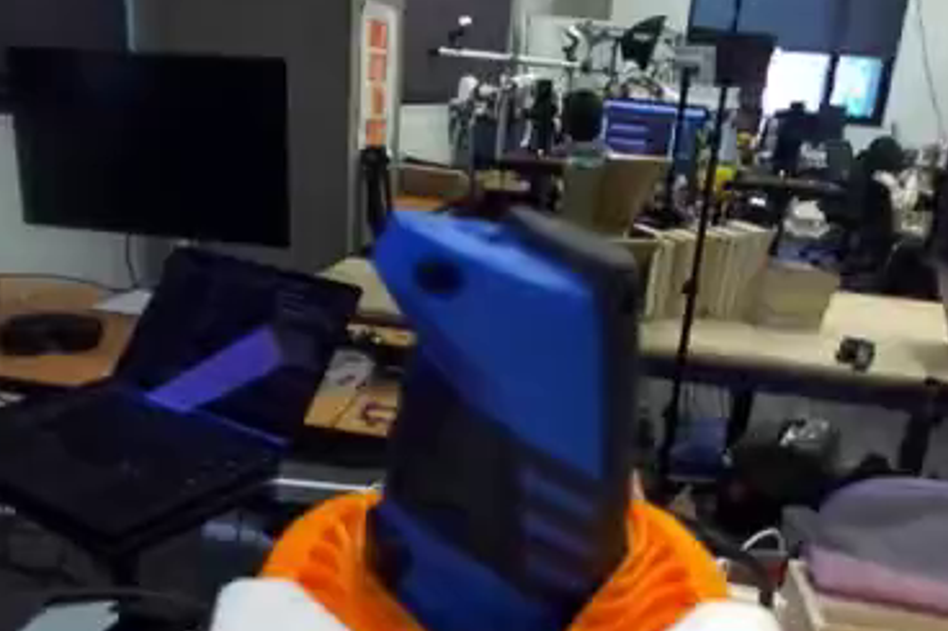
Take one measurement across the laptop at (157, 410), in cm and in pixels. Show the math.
True size ≈ 41.3 cm
Edges: (17, 507), (342, 283)
Size in the image = sqrt((342 - 17)^2 + (507 - 283)^2) = 395 px
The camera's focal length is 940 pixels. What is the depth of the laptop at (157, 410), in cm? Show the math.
Depth = focal length * true size / size in the image = 940 * 41.3 / 395 = 98.3 cm
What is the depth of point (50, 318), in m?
1.617
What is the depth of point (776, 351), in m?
1.969
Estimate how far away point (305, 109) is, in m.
2.844
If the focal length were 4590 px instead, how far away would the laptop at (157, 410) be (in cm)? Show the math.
Depth = focal length * true size / size in the image = 4590 * 41.3 / 395 = 479.9 cm
